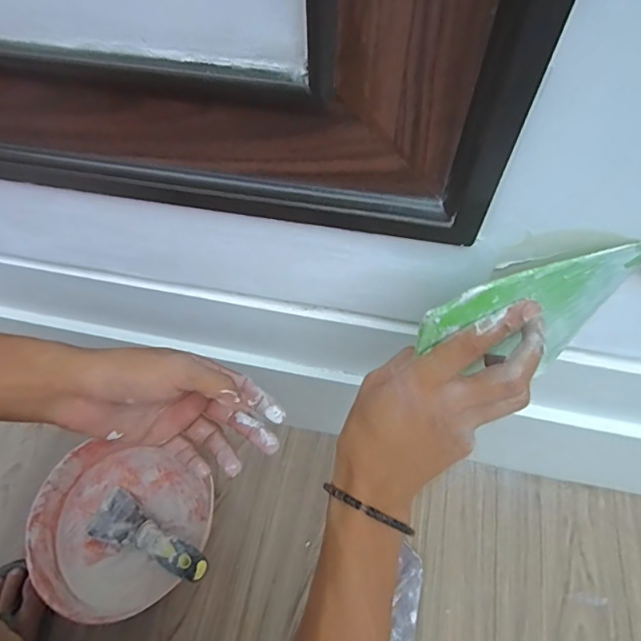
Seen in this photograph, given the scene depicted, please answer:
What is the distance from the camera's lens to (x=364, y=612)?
0.304m

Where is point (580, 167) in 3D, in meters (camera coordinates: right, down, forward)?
(0.132, -0.078, 0.242)

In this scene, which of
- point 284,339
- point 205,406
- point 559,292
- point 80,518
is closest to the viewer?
point 559,292

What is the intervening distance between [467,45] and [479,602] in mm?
570

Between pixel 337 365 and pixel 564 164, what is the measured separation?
0.296 meters

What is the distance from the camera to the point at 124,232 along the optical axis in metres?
0.368

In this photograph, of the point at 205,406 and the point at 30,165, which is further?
the point at 205,406

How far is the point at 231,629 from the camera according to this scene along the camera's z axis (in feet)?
1.762

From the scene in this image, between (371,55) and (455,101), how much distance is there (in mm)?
46

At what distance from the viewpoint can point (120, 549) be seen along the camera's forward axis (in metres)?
0.571

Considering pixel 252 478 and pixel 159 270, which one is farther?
pixel 252 478

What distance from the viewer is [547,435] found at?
1.882ft

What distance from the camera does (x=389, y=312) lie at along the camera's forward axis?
0.388 meters

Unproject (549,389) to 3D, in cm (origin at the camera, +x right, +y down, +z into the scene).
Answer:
(22.6, 6.8, 47.1)

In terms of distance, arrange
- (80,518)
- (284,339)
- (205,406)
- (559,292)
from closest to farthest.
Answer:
(559,292)
(205,406)
(284,339)
(80,518)

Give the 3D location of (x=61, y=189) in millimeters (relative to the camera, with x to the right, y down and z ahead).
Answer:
(-178, -90, 328)

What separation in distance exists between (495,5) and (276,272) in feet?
0.775

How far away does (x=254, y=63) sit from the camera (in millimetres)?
219

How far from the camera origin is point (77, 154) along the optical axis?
305 millimetres

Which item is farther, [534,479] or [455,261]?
[534,479]

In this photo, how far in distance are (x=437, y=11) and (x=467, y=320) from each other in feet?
0.545

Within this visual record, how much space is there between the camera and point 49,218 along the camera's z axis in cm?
36.9

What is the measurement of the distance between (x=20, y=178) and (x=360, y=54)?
0.250m
